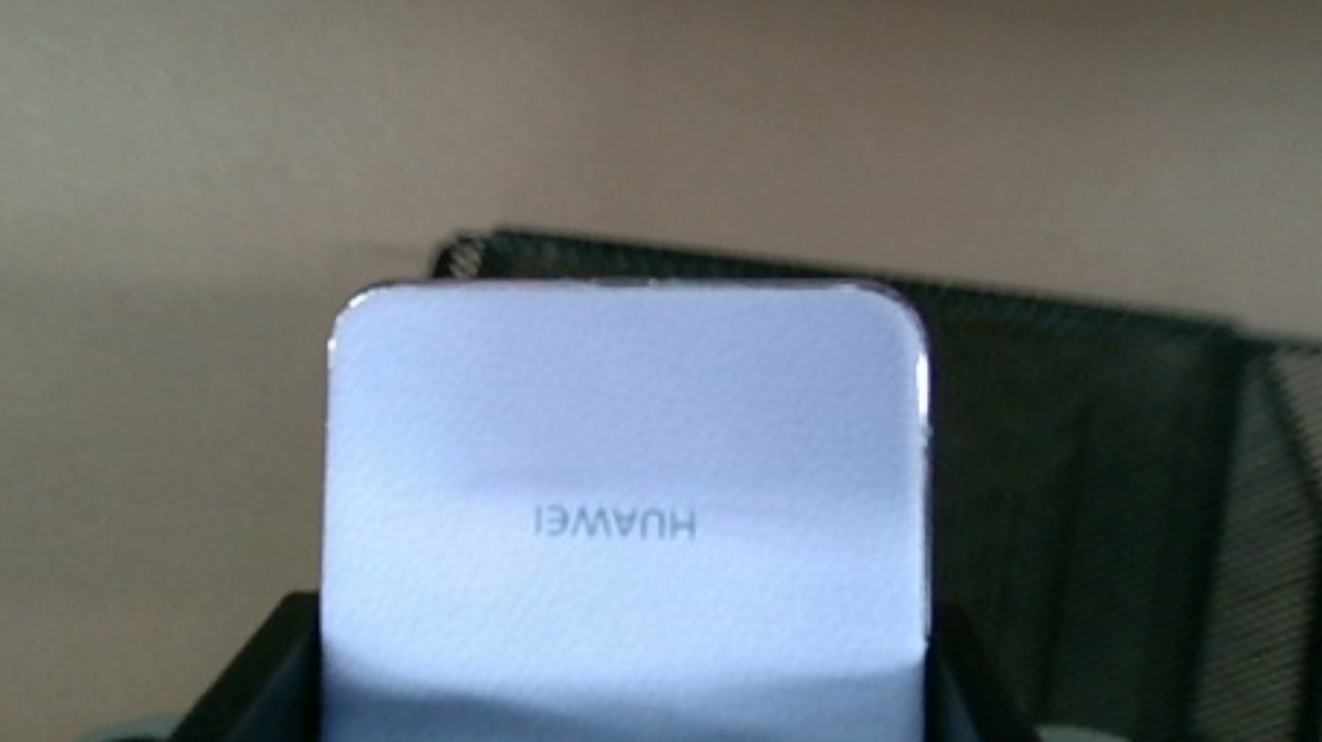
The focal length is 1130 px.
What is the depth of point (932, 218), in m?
0.353
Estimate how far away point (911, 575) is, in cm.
13.5
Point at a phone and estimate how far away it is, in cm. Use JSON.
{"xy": [624, 618], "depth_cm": 13.5}
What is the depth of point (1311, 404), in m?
0.316
